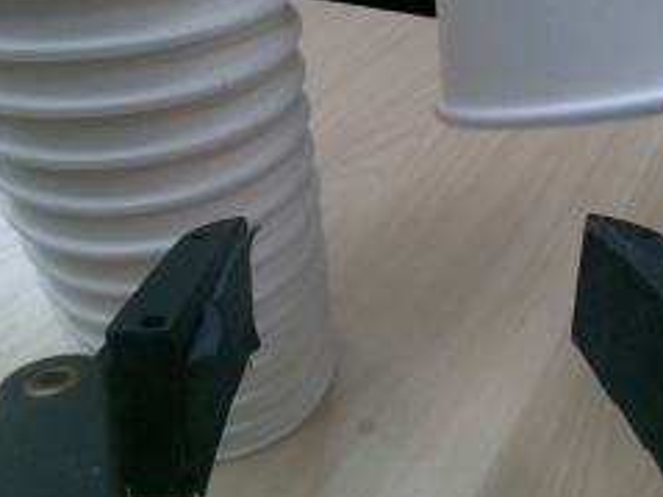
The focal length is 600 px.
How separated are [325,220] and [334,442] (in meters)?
0.124

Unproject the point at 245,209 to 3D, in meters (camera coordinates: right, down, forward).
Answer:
(-0.022, -0.010, 0.153)

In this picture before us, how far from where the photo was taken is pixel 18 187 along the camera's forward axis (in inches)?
5.64

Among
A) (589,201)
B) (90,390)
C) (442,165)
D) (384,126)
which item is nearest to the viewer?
(90,390)

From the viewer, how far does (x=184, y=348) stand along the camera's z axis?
7.6 centimetres

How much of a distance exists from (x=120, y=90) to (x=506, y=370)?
0.543 ft

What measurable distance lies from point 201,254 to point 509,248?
0.210 metres

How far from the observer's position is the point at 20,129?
0.132m

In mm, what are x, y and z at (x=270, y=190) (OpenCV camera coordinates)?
(-16, -15, 157)

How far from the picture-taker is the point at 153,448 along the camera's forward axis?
7.7 cm

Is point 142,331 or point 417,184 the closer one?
point 142,331

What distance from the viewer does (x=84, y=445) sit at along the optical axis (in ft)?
0.198

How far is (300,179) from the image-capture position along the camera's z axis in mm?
167

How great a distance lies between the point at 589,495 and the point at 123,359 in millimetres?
164

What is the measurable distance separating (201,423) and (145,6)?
8.1 cm

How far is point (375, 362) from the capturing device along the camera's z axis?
0.230 m

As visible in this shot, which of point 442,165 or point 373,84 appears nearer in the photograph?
point 442,165

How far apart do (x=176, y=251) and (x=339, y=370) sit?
144 millimetres

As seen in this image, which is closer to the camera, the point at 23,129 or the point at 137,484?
the point at 137,484

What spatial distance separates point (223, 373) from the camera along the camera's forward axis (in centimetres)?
8.9

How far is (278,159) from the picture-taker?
0.154 m

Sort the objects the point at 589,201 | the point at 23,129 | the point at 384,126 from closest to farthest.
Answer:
the point at 23,129, the point at 589,201, the point at 384,126

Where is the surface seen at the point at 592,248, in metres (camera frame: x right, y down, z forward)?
(0.043, 0.000, 0.097)
